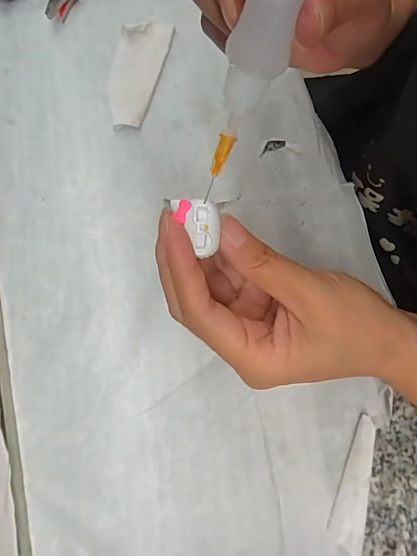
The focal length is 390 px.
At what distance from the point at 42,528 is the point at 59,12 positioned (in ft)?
1.120

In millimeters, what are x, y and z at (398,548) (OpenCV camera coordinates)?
(108, 148, 251)

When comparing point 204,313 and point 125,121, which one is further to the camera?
point 125,121

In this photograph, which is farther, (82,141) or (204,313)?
(82,141)

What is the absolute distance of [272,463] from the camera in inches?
9.95

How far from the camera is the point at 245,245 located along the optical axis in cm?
16.9

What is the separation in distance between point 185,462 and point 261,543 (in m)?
0.058

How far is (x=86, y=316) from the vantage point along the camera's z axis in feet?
0.865

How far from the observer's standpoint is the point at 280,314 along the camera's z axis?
0.581 feet

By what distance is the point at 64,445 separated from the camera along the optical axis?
25.8 cm

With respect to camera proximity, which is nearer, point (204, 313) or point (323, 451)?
point (204, 313)

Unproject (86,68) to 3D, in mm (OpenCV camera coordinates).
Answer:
(-93, -160, 280)

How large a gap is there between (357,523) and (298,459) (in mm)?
42

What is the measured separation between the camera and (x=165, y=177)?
0.875 feet

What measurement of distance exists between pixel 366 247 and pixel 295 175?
68 millimetres

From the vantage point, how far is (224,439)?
254 mm

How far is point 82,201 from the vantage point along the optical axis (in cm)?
26.8

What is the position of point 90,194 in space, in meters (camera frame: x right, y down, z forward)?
(-0.081, -0.059, 0.268)

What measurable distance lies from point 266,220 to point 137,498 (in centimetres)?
18.1

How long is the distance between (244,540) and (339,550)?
0.053 meters

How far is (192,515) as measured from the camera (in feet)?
0.823
